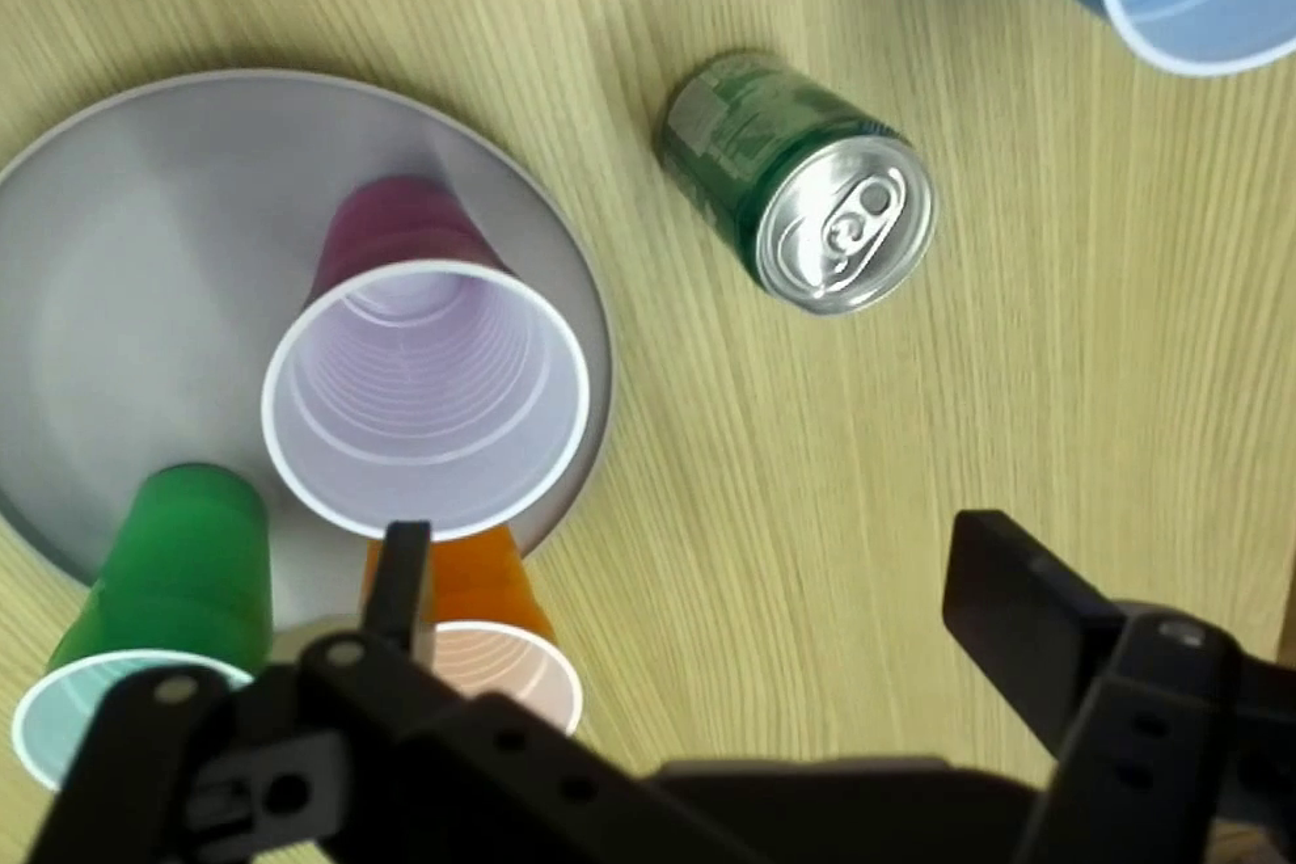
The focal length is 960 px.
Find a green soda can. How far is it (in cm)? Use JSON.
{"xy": [802, 178], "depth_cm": 26.3}
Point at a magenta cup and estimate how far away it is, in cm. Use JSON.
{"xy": [425, 408], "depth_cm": 33.0}
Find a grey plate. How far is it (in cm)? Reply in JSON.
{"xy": [139, 241], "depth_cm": 35.4}
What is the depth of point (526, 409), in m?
0.31
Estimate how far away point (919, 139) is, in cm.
36.9
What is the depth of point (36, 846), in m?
0.09
